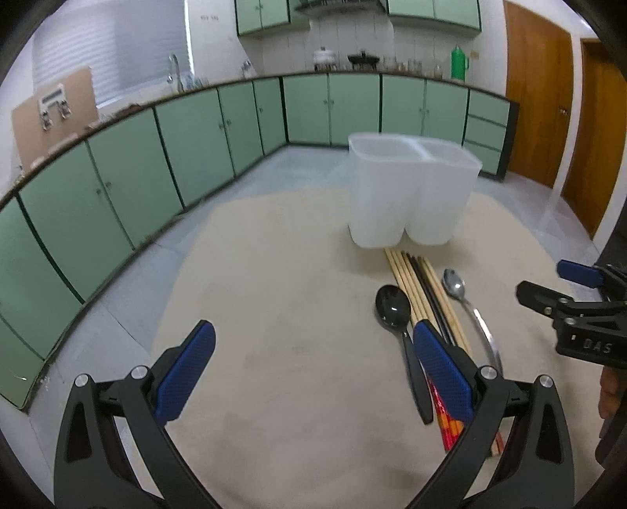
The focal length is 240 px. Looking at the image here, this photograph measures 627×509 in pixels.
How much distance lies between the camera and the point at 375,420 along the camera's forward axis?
0.152 m

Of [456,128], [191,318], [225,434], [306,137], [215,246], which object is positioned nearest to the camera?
[225,434]

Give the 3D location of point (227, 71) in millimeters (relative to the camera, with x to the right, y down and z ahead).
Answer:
(-868, -1835, 1737)

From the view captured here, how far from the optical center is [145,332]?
2.481 ft

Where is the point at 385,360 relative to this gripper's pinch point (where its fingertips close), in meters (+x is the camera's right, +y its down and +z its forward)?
(0.062, 0.055, 0.060)

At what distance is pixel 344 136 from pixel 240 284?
211.2cm

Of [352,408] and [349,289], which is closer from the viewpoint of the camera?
[352,408]

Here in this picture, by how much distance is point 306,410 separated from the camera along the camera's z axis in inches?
6.41

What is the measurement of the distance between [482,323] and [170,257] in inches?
50.29

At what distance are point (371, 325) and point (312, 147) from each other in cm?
227.0

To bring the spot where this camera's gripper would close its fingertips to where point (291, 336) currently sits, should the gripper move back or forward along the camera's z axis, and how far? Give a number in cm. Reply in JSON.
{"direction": "forward", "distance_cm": 8.4}

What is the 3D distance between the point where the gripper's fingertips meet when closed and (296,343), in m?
0.092

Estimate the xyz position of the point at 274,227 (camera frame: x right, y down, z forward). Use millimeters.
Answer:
(-58, -42, 339)

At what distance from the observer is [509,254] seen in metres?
0.270

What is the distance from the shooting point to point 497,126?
1306 millimetres

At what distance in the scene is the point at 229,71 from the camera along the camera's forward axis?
69.59 inches

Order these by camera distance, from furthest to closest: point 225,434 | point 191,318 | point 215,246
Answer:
point 215,246 → point 191,318 → point 225,434

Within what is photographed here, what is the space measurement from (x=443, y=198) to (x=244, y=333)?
10.04 inches

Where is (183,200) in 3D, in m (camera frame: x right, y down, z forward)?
(-0.818, -0.351, 1.311)

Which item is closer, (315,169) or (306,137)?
(315,169)

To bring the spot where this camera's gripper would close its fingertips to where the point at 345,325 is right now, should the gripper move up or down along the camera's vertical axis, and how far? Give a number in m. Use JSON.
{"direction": "down", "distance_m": 0.030}

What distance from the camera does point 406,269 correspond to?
0.865ft

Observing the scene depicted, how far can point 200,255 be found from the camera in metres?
0.310

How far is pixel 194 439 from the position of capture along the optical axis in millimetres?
138

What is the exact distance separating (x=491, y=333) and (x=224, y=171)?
1.731 meters

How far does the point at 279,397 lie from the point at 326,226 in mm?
228

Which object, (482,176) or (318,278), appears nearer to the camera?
(318,278)
